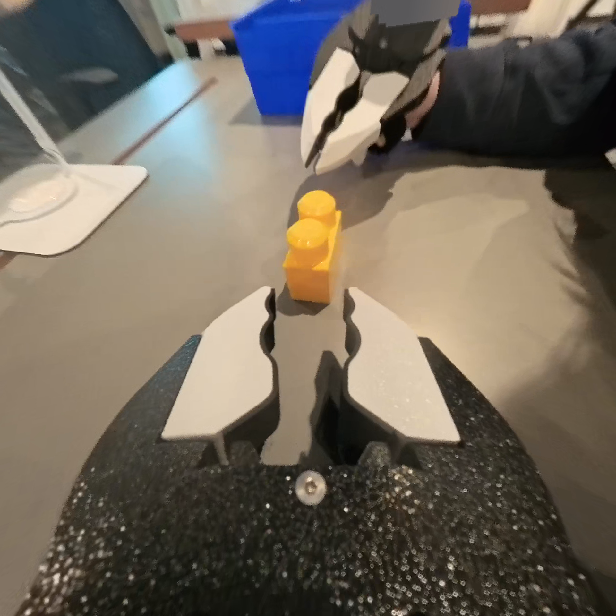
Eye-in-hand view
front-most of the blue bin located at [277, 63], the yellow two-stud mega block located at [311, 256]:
yellow two-stud mega block
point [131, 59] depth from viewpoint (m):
0.930
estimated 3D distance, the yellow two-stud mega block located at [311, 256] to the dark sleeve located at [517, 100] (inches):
10.3
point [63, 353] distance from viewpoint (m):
0.200
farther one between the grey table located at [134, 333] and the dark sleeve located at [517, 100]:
dark sleeve
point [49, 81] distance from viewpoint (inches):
29.7
